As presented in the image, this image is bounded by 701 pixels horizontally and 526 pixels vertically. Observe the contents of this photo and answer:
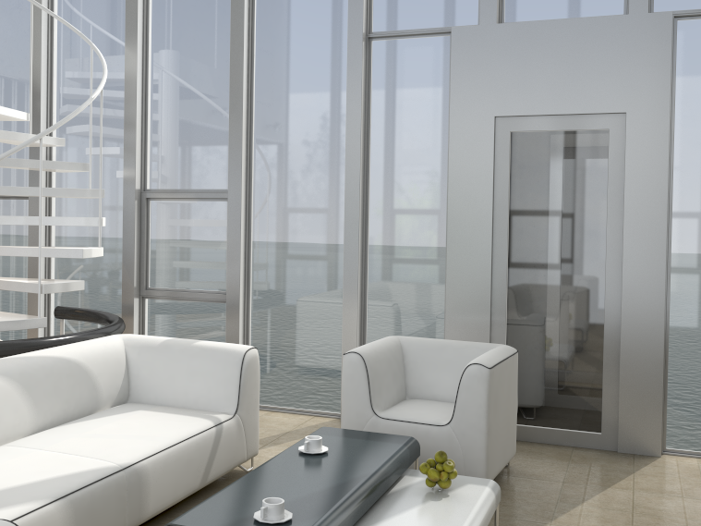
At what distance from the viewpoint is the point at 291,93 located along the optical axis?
5.92m

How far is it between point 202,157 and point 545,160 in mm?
2542

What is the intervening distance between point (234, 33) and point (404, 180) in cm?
167

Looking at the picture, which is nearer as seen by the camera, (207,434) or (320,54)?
(207,434)

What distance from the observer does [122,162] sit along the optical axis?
6417 millimetres

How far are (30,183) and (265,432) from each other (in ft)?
9.64

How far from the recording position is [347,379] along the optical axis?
175 inches

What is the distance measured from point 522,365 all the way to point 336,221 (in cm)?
162

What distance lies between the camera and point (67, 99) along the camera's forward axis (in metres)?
6.57

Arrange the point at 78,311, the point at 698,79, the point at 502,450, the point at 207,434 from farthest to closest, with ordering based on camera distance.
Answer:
the point at 78,311 > the point at 698,79 > the point at 502,450 > the point at 207,434

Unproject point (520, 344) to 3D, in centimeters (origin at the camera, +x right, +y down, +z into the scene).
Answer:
(110, 53, 538)

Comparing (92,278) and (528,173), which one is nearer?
(528,173)

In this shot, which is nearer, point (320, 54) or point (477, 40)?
point (477, 40)

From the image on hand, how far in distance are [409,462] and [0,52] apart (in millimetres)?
5185

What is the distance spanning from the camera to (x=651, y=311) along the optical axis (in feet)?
16.7

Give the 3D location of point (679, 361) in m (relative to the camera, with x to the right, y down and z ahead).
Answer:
(2.02, 0.61, 5.14)

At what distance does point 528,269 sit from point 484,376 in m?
1.39

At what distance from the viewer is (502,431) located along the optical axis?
4.41 meters

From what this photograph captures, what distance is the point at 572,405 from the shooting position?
5.29 meters

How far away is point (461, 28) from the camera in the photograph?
5.38m

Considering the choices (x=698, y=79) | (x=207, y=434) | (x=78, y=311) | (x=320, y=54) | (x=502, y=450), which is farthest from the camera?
(x=78, y=311)

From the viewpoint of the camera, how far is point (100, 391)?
4316 mm

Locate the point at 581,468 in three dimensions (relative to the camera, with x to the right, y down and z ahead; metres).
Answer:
(1.33, 1.18, 4.82)
